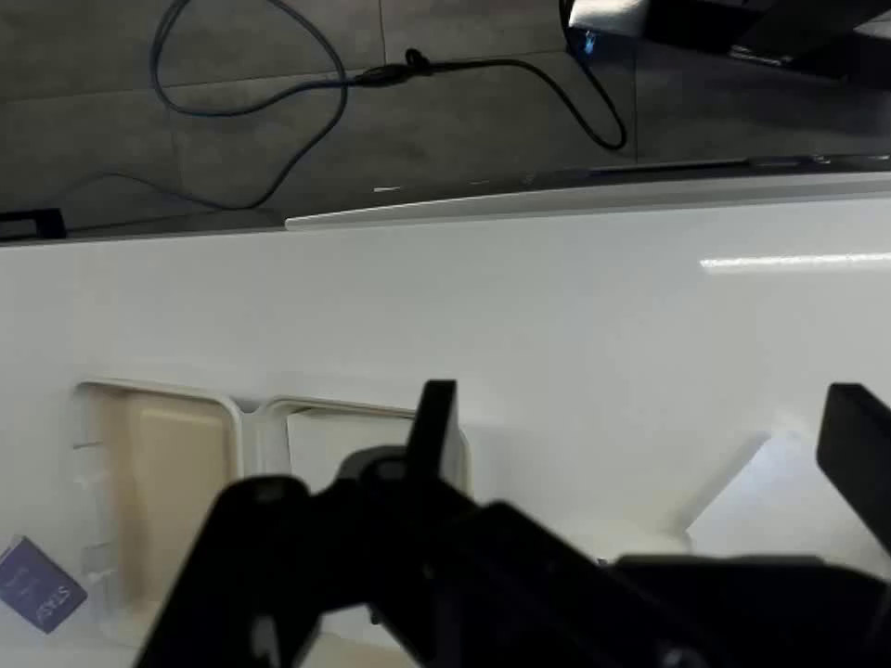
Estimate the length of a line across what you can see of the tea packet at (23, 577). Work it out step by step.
Actual span ≈ 7.9 cm
Edge pixels: (0, 556), (68, 617)
Span in the image = √((68 − 0)² + (617 − 556)²) = 91 px
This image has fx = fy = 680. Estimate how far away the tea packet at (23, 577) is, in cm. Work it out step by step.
Distance from the camera = focal length × actual span ÷ span in the image = 680 × 7.9 ÷ 91 = 59.0 cm
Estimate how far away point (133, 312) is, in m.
0.516
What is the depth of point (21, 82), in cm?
130.4
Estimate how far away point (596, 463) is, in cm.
48.9
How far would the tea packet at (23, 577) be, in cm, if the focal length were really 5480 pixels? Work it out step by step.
Distance from the camera = focal length × actual span ÷ span in the image = 5480 × 7.9 ÷ 91 = 475.7 cm
